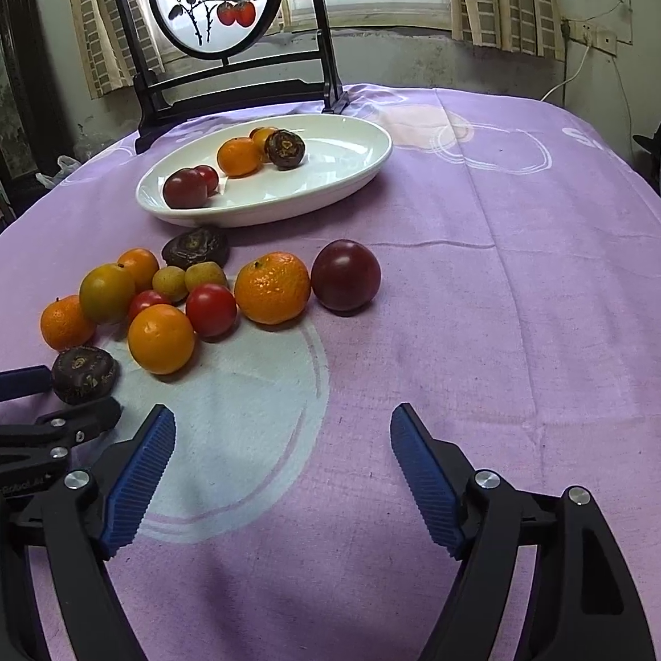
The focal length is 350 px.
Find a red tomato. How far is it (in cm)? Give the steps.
Position in the image: (211, 308)
Edges: (200, 285), (224, 333)
Size in pixels = √((224 − 200)² + (333 − 285)²) = 54 px
Physical size ≈ 3.0 cm
Depth = focal length × physical size / size in pixels = 350 × 3.0 / 54 = 19.4 cm
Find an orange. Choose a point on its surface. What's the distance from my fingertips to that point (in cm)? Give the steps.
Where the fingertips would meet: pixel (286, 414), depth ≈ 12.9 cm
Orange: pixel (274, 285), depth ≈ 18.4 cm
Ahead = object depth − fingertip depth = 18.4 − 12.9 = 5.5 cm
Right of the fingertips ≈ -0.6 cm
Down from the fingertips ≈ -5.3 cm
Total distance = √(ahead² + right² + down²) = √(5.5² + (-0.6)² + (-5.3)²) = 7.7 cm
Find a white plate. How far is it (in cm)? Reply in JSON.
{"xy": [346, 149], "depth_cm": 34.4}
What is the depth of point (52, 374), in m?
0.17
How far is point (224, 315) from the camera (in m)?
0.19
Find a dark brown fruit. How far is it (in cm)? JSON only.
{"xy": [283, 146], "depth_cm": 32.0}
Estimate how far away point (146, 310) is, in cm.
18.1
